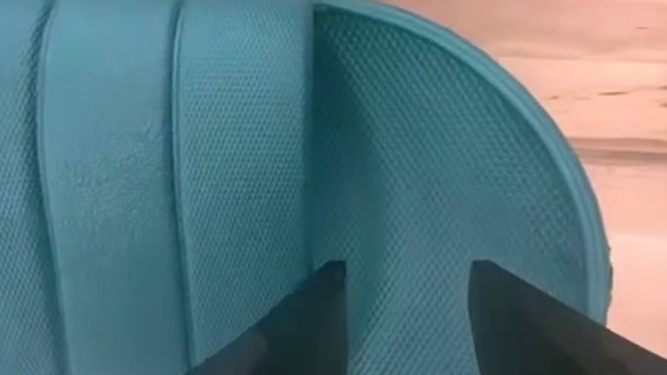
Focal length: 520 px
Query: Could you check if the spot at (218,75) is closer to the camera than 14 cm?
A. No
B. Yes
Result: B
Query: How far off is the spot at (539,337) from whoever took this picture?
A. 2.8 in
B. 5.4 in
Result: A
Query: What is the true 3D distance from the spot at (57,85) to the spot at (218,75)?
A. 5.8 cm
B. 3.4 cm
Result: B
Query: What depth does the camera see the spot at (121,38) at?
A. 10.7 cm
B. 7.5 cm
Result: A
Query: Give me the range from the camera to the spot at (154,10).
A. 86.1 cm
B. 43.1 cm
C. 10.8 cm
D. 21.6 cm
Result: C
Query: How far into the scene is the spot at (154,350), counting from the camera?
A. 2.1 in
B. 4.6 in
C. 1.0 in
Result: B
